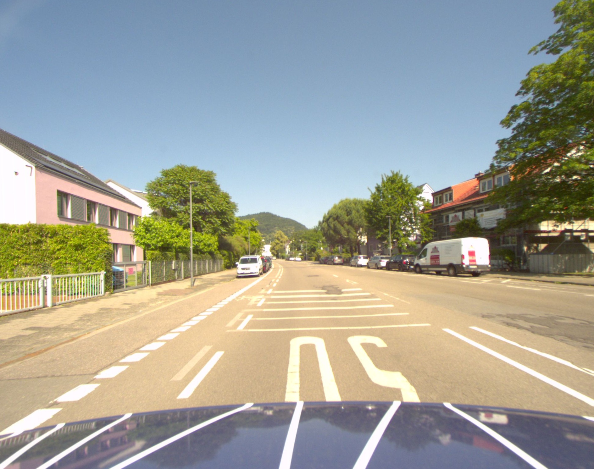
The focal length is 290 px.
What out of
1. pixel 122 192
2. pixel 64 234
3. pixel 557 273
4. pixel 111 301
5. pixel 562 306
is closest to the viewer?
pixel 562 306

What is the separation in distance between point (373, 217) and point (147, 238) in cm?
2954

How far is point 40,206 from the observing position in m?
16.2

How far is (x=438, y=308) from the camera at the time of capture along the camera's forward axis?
8.00 metres

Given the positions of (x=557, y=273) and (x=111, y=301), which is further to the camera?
(x=557, y=273)

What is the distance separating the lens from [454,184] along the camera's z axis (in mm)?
34486

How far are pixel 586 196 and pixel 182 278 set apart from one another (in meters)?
25.5

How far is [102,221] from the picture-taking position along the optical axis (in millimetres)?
22185

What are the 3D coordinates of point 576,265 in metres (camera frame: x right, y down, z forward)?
(17.17, 1.92, 17.27)

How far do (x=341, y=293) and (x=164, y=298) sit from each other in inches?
299

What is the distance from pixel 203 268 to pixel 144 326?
696 inches

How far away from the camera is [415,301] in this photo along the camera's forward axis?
30.5ft

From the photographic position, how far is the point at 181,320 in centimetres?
778

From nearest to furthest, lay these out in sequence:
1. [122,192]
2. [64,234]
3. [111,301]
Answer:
[111,301] → [64,234] → [122,192]

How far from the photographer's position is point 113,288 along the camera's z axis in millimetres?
12359

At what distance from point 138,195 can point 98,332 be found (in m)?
28.0

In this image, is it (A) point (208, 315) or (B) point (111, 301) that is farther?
(B) point (111, 301)

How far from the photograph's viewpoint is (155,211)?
3149 centimetres

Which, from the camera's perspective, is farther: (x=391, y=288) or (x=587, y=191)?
(x=587, y=191)

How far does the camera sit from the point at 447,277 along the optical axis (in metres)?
18.7

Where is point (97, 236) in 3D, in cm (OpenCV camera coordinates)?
(-824, 13, 1199)

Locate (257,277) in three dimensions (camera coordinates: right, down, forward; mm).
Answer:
(-3308, 3606, 23641)

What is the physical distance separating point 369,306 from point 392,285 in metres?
6.38
